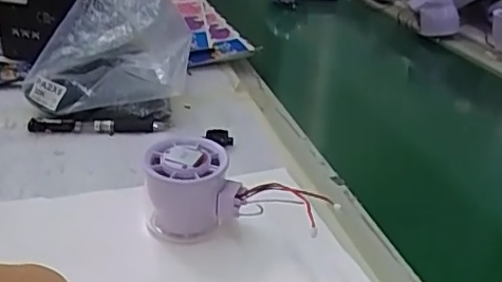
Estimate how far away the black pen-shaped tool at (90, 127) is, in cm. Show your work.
Opposite edges: (27, 126), (169, 127)
Physical span across the line of sight ≈ 14.1 cm
Span in pixels = √((169 − 27)² + (127 − 126)²) = 142 px
Focal length ≈ 600 px
Distance = focal length × physical span ÷ span in pixels = 600 × 14.1 ÷ 142 = 59.6 cm
